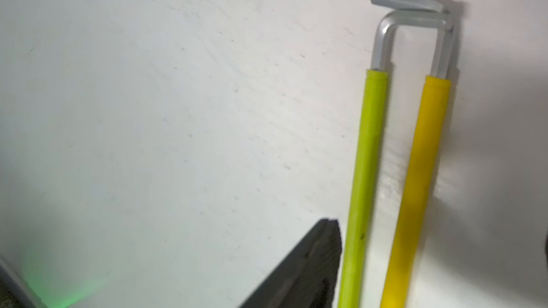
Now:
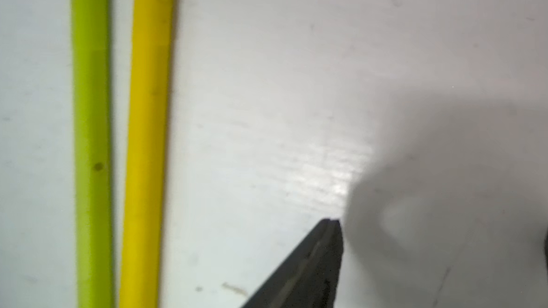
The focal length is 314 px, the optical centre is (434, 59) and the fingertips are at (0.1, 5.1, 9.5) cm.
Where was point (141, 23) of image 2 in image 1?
[422, 125]
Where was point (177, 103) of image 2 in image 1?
[434, 194]
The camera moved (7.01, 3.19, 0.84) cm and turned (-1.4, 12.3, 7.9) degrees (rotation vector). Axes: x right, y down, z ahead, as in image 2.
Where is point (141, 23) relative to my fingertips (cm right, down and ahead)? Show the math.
In image 1: (422, 125)
Lens distortion: small
With the camera's turn undone = (422, 125) rotated by (1.4, -12.3, -7.9) degrees = (362, 125)
Shift in x = 362 - 141 = 221 px
Pixels from centre = 362 - 434 = -72 px
Depth = (focal length · move right - pixels from centre · move ahead) / shift = (314 · 7.01 - (-72) · 0.84) / 221 = (2201.14 - (-60.48)) / 221 = 2261.62 / 221 = 10.2 cm
Right of the camera = (x - centre x) · depth / focal length = (141 - 434) · 10.2 / 314 = -9.5 cm
Down from the camera = (y - centre y) · depth / focal length = (23 - 59) · 10.2 / 314 = -1.2 cm
From the fingertips = (right, down, depth) - fingertips = (-9.5, -1.2, 10.2) - (0.1, 5.1, 9.5) = (-9.6, -6.3, 0.7) cm
Between the fingers? no
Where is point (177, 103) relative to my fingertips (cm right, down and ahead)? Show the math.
In image 1: (434, 194)
Lens distortion: small
With the camera's turn undone = (434, 194) rotated by (1.4, -12.3, -7.9) degrees = (385, 191)
Shift in x = 385 - 177 = 208 px
Pixels from centre = 385 - 434 = -49 px
Depth = (focal length · move right - pixels from centre · move ahead) / shift = (314 · 7.01 - (-49) · 0.84) / 208 = (2201.14 - (-41.16)) / 208 = 2242.3 / 208 = 10.8 cm
Right of the camera = (x - centre x) · depth / focal length = (177 - 434) · 10.8 / 314 = -8.8 cm
Down from the camera = (y - centre y) · depth / focal length = (103 - 59) · 10.8 / 314 = 1.5 cm
From the fingertips = (right, down, depth) - fingertips = (-8.8, 1.5, 10.8) - (0.1, 5.1, 9.5) = (-8.9, -3.6, 1.3) cm
Between the fingers? no
